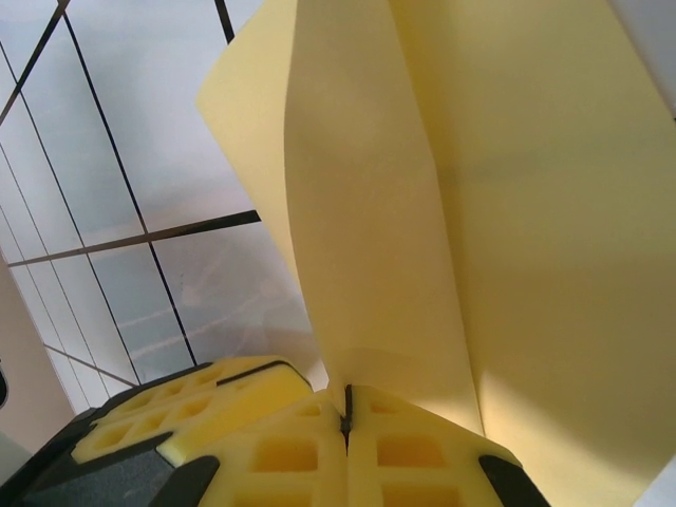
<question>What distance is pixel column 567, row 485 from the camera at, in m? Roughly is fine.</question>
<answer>It's 0.09 metres away.</answer>
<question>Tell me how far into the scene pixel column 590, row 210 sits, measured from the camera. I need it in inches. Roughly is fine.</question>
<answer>I'd say 3 inches.</answer>
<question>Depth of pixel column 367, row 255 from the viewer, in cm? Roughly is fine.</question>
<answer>It's roughly 9 centimetres from the lens.</answer>
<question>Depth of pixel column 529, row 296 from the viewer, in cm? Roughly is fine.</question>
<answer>8 centimetres.</answer>
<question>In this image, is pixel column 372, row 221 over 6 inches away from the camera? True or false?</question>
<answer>False</answer>
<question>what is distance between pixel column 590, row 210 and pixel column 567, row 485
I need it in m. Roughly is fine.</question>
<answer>It's about 0.06 metres.</answer>
